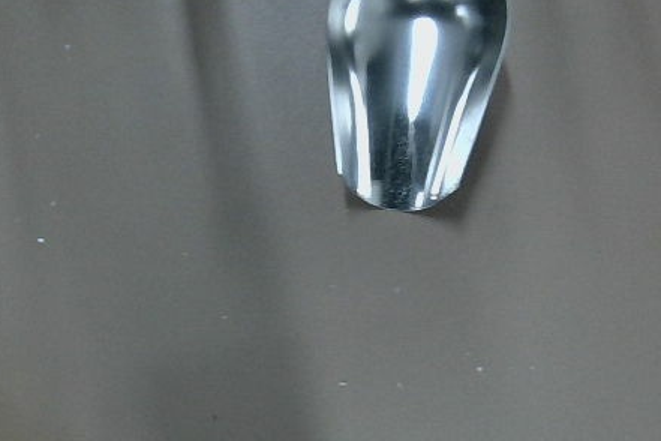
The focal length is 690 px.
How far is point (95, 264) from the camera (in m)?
0.413
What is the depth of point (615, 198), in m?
0.398
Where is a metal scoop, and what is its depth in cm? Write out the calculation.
Position in the image: (417, 5)
Opposite edges: (330, 74), (495, 74)
Apparent span = 495 - 330 = 165 px
Physical span ≈ 9.1 cm
Depth = focal length · physical span / apparent span = 690 · 9.1 / 165 = 38.1 cm
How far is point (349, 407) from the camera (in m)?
0.400
